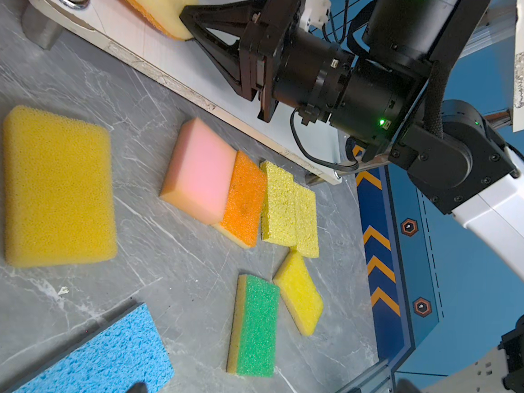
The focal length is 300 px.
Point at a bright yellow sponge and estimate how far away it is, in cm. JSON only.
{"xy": [279, 206], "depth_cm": 49.3}
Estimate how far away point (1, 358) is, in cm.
21.4
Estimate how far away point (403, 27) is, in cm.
20.9
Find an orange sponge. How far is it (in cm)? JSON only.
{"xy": [240, 225], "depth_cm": 40.6}
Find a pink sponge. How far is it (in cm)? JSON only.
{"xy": [194, 189], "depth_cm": 34.0}
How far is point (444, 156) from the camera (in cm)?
22.4
